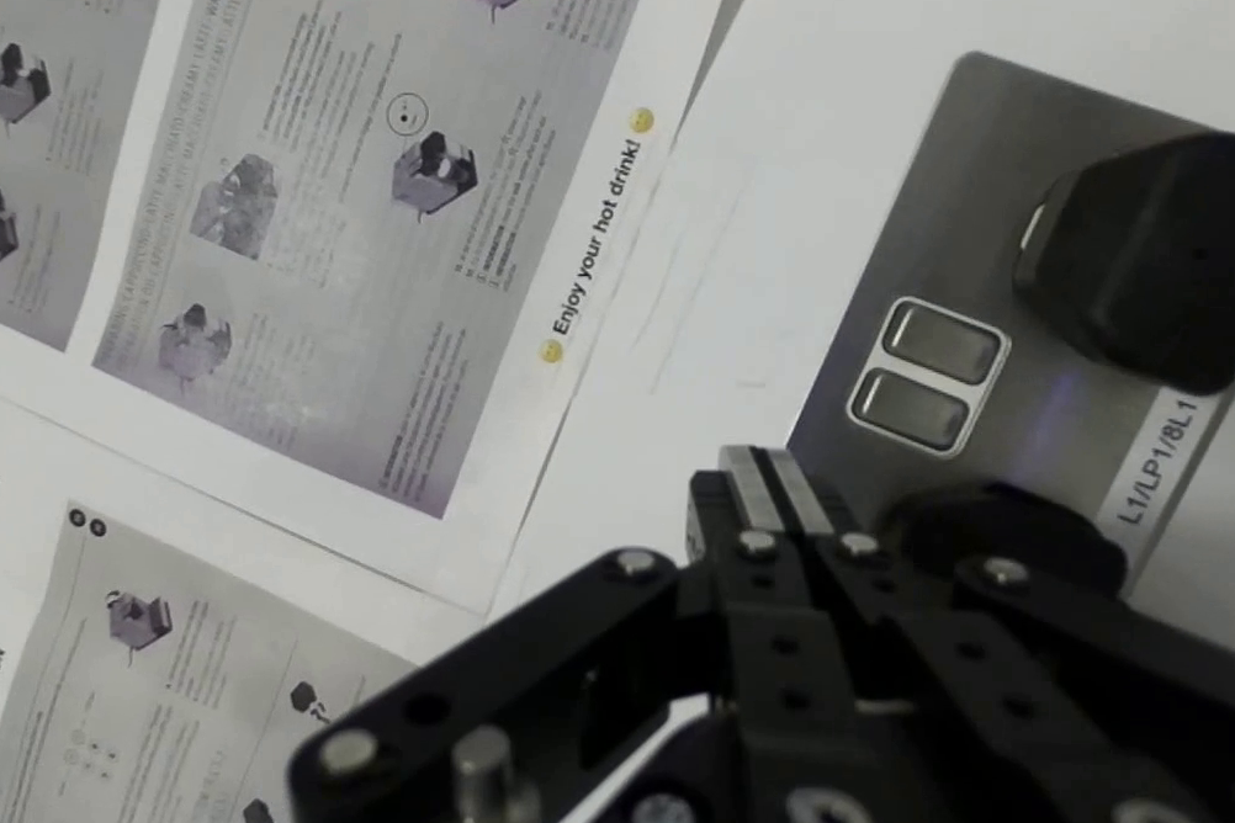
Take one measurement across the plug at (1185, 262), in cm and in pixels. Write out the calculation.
Actual size: about 5.3 cm
Endpoints: (1154, 144), (1219, 391)
Apparent size = sqrt((1219 - 1154)^2 + (391 - 144)^2) = 255 px
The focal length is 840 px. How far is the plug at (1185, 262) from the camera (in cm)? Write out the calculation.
Distance from the camera = focal length * actual size / apparent size = 840 * 5.3 / 255 = 17.5 cm
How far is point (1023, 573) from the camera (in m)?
0.119
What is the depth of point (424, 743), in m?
0.085
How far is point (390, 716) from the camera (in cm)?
8.9
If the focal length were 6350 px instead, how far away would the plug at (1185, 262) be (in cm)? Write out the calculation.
Distance from the camera = focal length * actual size / apparent size = 6350 * 5.3 / 255 = 132.0 cm
